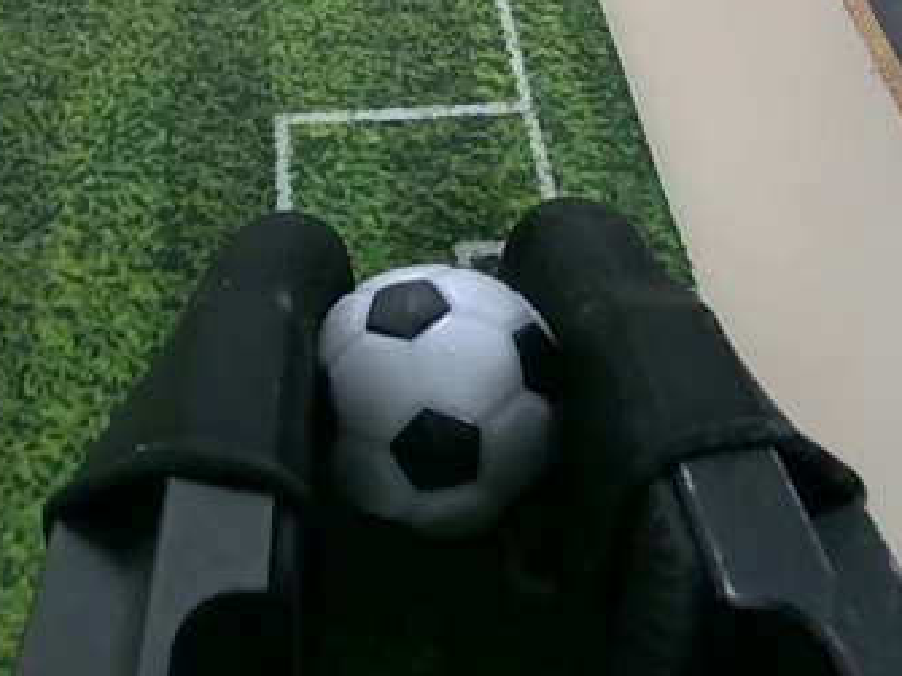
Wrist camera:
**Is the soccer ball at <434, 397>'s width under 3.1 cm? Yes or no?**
yes

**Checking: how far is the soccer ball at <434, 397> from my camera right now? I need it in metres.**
0.076

